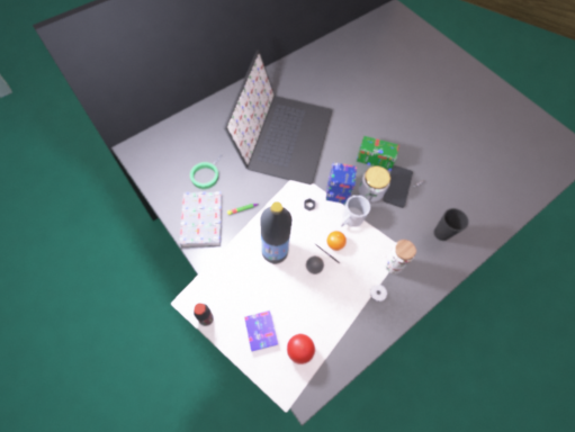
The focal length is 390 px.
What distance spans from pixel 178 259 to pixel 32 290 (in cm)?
65.0

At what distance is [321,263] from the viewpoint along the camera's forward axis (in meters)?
1.177

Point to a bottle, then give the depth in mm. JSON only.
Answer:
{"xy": [203, 314], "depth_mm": 1040}

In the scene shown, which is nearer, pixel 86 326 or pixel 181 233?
pixel 181 233

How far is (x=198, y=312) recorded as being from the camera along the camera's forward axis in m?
1.024

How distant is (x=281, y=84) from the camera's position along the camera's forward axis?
1.542 meters

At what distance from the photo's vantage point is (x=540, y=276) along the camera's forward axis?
1.903 m

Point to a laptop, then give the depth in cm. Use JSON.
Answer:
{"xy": [276, 129], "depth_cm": 142.9}

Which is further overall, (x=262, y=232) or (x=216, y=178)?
(x=216, y=178)

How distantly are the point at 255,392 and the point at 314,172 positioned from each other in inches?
36.77

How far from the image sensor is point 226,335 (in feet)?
3.697

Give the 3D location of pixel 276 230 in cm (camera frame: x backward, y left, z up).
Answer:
(-100.4, 2.9, -3.5)

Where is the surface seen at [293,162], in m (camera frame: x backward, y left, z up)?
(-1.373, -0.019, 0.188)

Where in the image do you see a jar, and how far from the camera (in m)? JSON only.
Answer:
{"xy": [400, 257], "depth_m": 1.113}

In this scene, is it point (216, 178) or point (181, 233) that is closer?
point (181, 233)

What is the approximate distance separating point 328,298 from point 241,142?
56.7cm

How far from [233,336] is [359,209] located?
0.565 m

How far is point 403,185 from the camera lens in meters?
1.359

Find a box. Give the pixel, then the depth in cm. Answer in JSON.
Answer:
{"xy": [377, 153], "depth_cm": 133.2}

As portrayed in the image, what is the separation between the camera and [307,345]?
3.468ft

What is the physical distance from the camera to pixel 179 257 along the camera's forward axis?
6.100 ft
